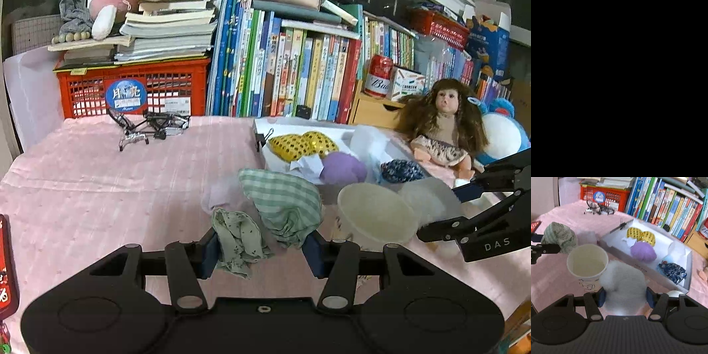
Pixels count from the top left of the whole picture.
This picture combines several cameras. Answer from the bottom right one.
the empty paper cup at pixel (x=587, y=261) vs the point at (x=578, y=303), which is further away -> The empty paper cup at pixel (x=587, y=261).
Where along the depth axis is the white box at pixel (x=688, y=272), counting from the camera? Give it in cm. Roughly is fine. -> It's 28 cm away.
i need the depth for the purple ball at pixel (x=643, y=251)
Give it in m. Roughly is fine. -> I'd estimate 0.29 m.
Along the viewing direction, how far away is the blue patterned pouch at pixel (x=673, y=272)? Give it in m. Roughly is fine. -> Close to 0.23 m.
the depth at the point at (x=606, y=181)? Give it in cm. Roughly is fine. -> Close to 41 cm.
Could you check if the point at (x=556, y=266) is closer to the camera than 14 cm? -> no
